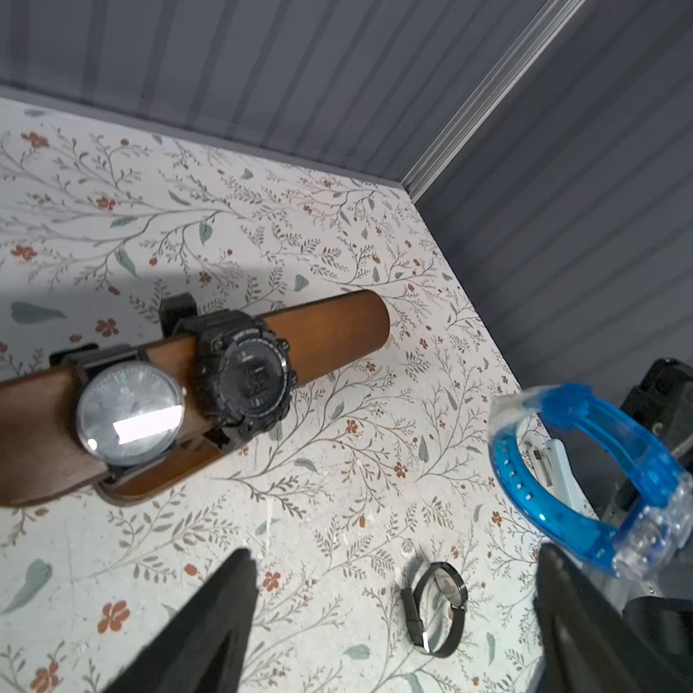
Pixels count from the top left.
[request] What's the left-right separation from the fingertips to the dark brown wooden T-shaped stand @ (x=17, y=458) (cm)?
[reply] 13.0 cm left
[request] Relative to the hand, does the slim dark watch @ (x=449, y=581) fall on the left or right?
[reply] right
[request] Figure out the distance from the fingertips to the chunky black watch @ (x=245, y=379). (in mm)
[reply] 124 mm
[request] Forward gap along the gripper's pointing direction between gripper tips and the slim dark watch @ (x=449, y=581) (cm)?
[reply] 18.0 cm
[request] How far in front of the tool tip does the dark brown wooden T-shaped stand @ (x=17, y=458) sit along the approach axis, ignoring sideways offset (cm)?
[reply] 4.2 cm
